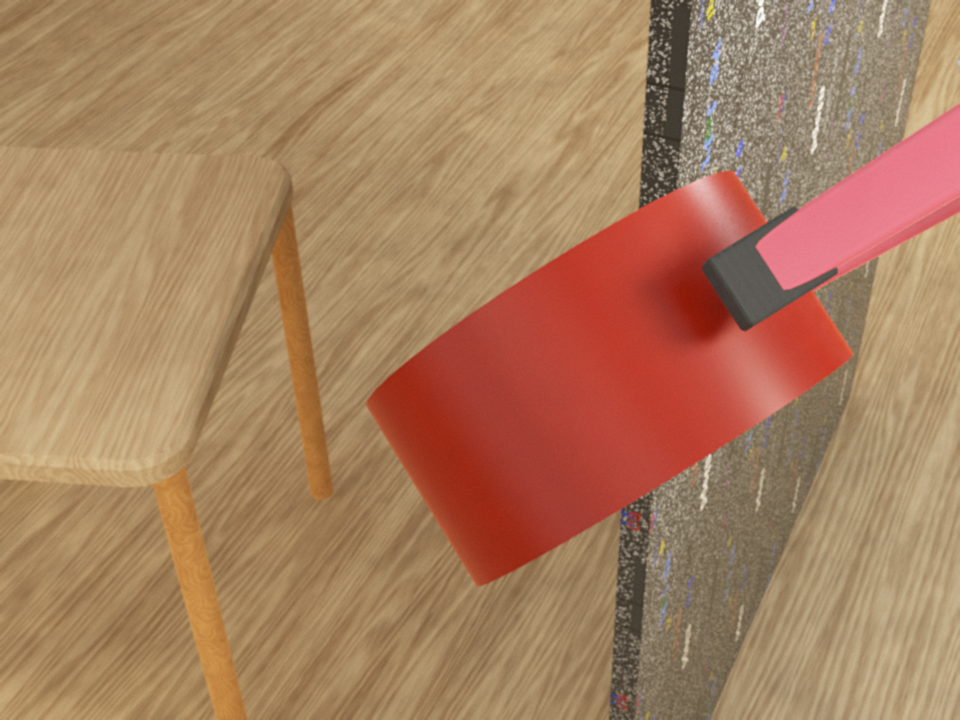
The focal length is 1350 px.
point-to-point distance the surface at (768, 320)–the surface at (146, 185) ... 1.13 m
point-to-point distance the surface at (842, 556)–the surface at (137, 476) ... 0.85 m
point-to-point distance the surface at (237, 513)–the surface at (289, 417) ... 0.17 m
